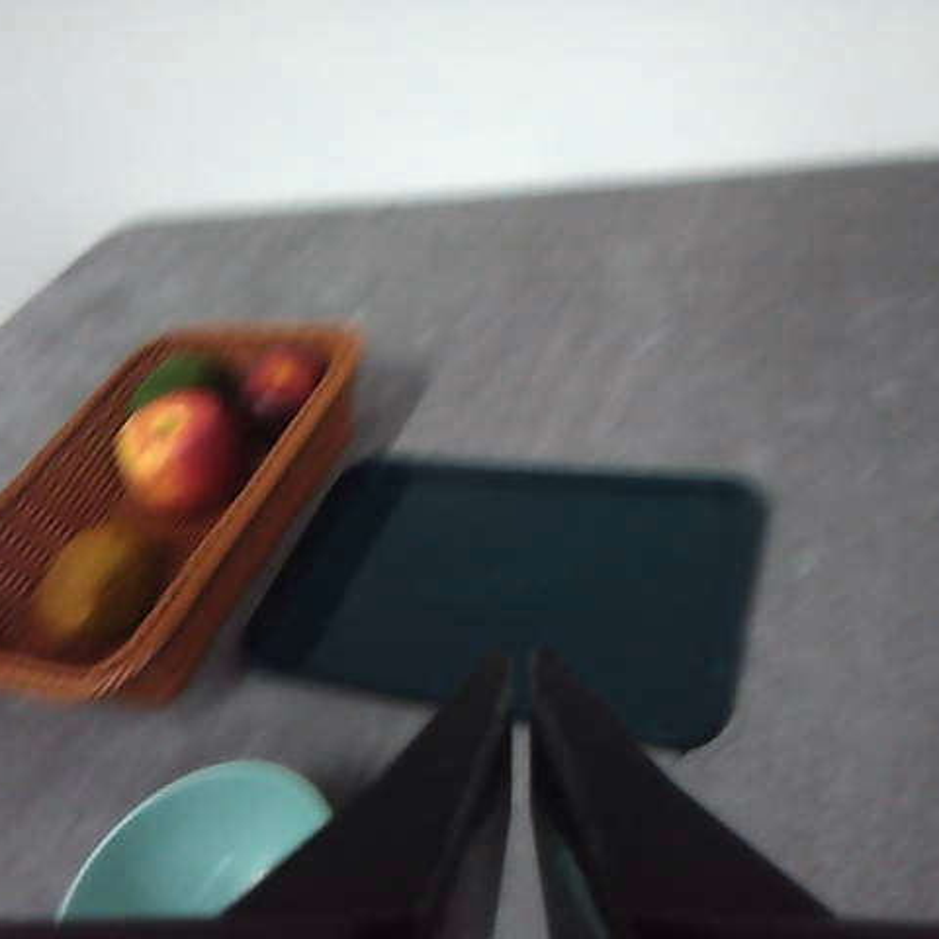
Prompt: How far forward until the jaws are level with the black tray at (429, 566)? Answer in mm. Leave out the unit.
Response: 338

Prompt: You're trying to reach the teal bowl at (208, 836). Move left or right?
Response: left

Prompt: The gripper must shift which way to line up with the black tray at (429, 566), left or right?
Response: left

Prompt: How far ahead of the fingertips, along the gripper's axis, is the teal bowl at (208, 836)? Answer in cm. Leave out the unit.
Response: 19.7

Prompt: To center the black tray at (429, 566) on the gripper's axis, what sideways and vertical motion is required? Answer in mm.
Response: left: 49 / down: 160

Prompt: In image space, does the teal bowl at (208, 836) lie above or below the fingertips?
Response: below

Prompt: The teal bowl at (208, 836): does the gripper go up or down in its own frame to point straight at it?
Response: down

